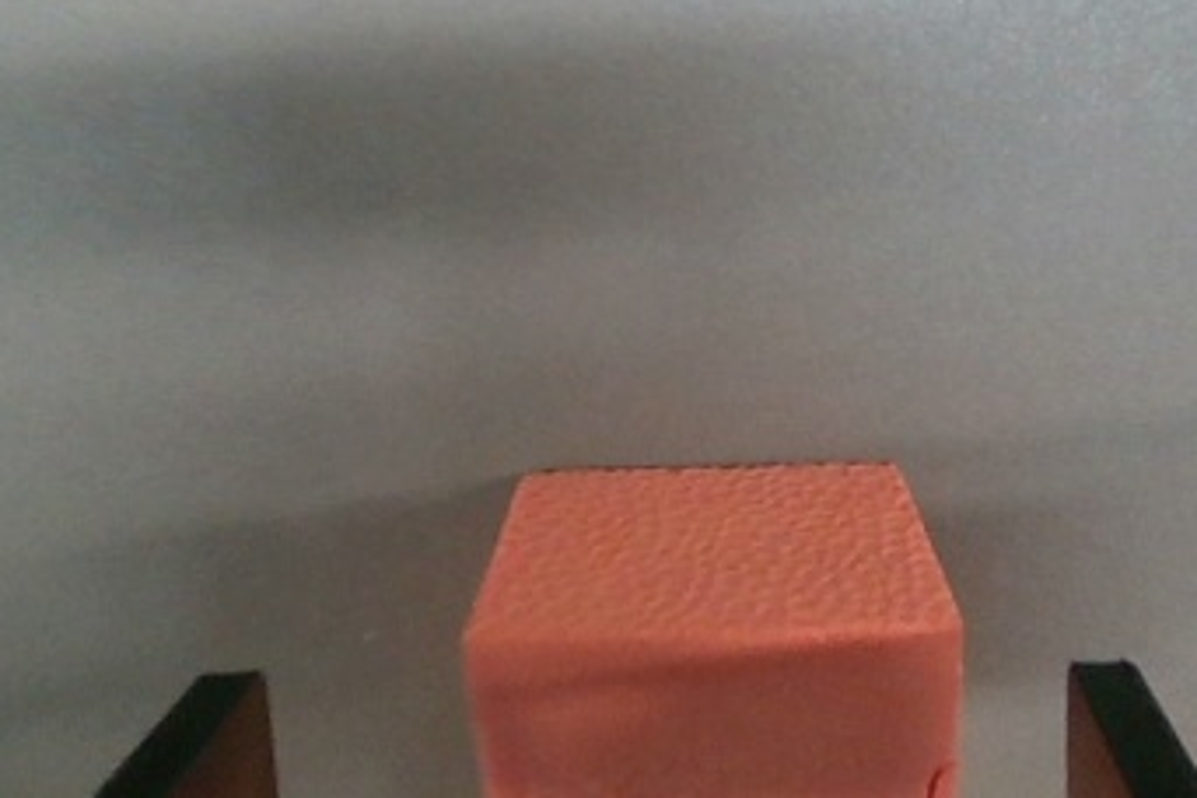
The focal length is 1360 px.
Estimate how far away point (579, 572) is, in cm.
16.8
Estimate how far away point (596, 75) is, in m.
0.196
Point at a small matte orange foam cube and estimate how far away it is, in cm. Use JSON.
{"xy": [712, 649], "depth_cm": 15.1}
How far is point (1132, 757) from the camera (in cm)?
13.0
